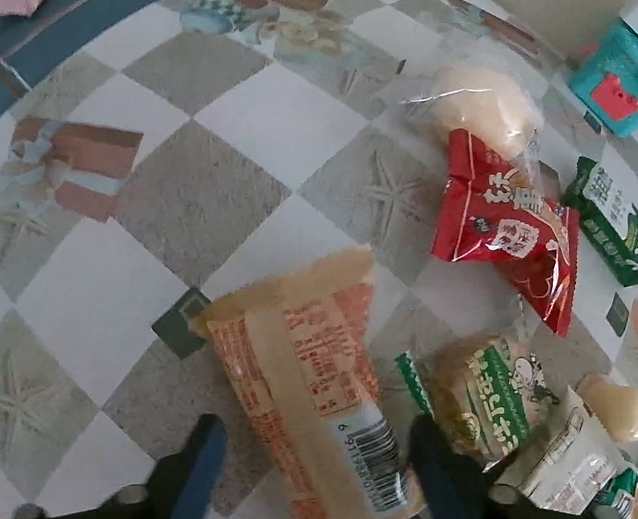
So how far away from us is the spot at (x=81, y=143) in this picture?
It's 16 centimeters away.

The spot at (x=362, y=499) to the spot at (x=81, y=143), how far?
roughly 20 centimeters

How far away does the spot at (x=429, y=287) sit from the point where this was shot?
About 16 centimeters from the camera.

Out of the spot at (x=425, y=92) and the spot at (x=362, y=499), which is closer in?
The spot at (x=362, y=499) is nearer the lens.

